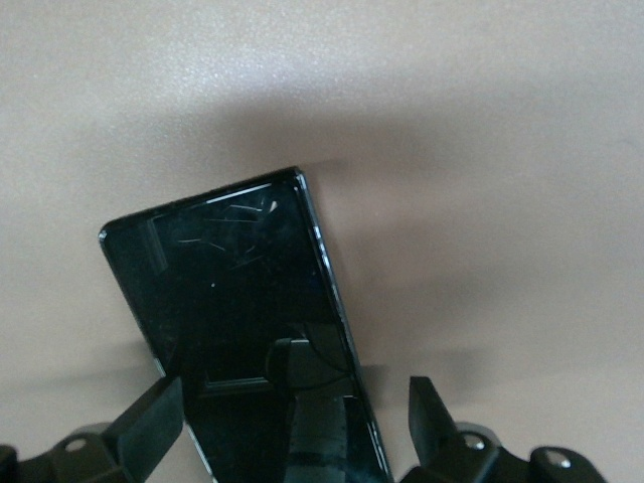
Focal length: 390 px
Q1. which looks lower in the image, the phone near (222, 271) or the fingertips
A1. The fingertips.

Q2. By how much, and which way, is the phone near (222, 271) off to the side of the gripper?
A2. 0.9 in left.

